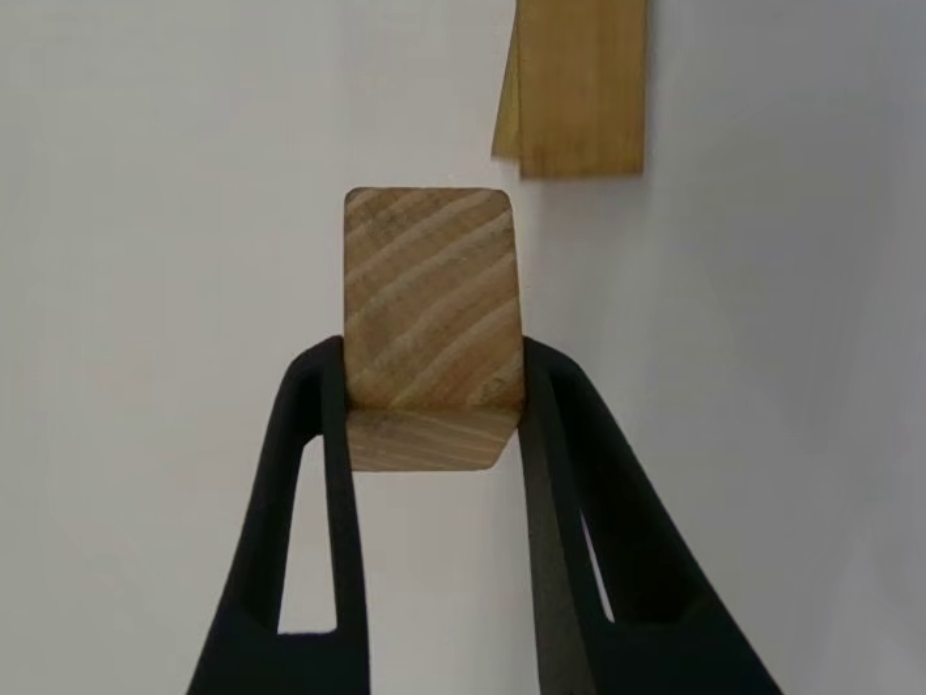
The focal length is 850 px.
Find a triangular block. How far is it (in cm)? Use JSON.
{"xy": [432, 321], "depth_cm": 11.6}
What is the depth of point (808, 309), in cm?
24.5
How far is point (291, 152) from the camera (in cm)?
26.3
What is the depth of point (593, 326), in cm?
26.0
